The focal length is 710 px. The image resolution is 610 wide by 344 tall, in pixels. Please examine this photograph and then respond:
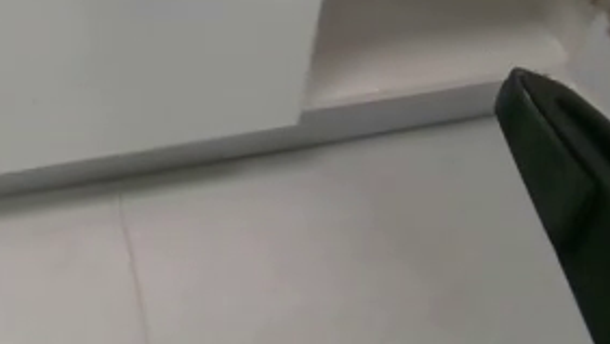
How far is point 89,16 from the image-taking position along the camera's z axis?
0.61 meters

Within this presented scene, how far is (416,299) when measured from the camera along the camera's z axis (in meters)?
0.83

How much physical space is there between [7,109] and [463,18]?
588mm

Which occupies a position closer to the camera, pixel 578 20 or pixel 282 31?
pixel 282 31

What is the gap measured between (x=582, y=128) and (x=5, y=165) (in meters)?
0.69

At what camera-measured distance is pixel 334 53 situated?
886 millimetres

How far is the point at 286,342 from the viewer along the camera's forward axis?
0.77m

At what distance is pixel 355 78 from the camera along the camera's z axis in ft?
2.84

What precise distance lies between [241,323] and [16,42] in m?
0.38

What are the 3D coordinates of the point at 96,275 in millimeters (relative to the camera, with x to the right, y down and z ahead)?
(-233, 117, 779)

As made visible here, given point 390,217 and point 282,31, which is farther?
point 390,217

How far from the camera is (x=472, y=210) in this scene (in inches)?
36.02

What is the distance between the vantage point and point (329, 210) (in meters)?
0.88

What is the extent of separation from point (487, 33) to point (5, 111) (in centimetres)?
60.1

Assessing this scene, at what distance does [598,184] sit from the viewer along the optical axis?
11.1cm

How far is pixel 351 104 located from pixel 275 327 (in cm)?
27.1

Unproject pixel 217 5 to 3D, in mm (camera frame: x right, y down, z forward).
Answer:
(-81, -152, 651)

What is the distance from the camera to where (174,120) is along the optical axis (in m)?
0.74

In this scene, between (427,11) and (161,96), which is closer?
(161,96)

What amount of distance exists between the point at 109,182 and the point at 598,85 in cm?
59.9

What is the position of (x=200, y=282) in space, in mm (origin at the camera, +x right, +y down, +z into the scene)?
(-118, 124, 795)
